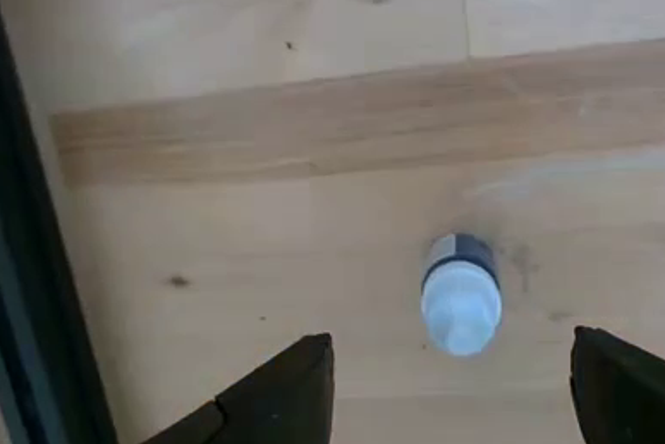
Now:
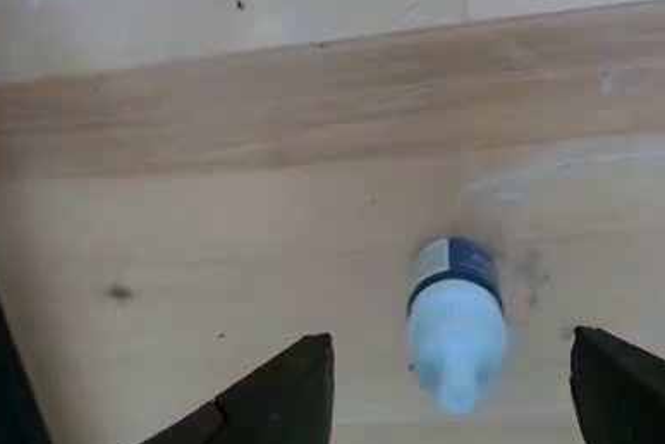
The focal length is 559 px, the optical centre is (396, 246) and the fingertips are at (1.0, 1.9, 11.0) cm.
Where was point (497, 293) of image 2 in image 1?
[496, 278]
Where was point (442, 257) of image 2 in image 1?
[450, 245]
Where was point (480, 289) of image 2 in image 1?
[479, 269]
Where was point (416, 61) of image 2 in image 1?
[430, 90]
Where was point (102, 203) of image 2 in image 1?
[169, 206]
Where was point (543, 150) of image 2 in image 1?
[532, 162]
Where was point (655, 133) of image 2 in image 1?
[623, 148]
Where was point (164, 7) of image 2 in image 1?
[228, 48]
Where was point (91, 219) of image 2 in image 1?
[160, 219]
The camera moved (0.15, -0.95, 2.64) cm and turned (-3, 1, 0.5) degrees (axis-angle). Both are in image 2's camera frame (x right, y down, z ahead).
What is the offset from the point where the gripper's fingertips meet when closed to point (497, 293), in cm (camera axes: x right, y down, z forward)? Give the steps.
In image 1: (496, 278)
Lens distortion: small
With the camera's turn undone = (496, 278) rotated by (3, -1, -0.5) degrees = (486, 248)
Parallax in y = 248 - 293 = -45 px
Pixels from centre = 248 - 246 = 2 px
Depth = (focal length * move down - pixels from centre * move ahead) / parallax = (559 * (-0.95) - 2 * 2.64) / (-45) = (-531.05 - 5.28) / (-45) = -536.33 / (-45) = 11.9 cm
Right of the camera = (x - centre x) * depth / focal length = (497 - 396) * 11.9 / 559 = 2.2 cm
Down from the camera = (y - centre y) * depth / focal length = (293 - 246) * 11.9 / 559 = 1.0 cm
From the fingertips = (right, down, depth) - fingertips = (2.2, 1.0, 11.9) - (1.0, 1.9, 11.0) = (1.2, -0.9, 0.9) cm
Between the fingers? maybe
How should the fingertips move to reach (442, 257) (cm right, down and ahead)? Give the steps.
In image 1: (450, 245)
Lens distortion: small
With the camera's turn undone = (450, 245) rotated by (3, -1, -0.5) degrees = (440, 215)
Parallax in y = 215 - 257 = -42 px
Pixels from centre = 215 - 246 = -31 px
Depth = (focal length * move down - pixels from centre * move ahead) / parallax = (559 * (-0.95) - (-31) * 2.64) / (-42) = (-531.05 - (-81.84)) / (-42) = -449.21 / (-42) = 10.7 cm
Right of the camera = (x - centre x) * depth / focal length = (442 - 396) * 10.7 / 559 = 0.9 cm
Down from the camera = (y - centre y) * depth / focal length = (257 - 246) * 10.7 / 559 = 0.2 cm
From the fingertips = (right, down, depth) - fingertips = (0.9, 0.2, 10.7) - (1.0, 1.9, 11.0) = (-0.1, -1.7, -0.3) cm
Between the fingers? maybe
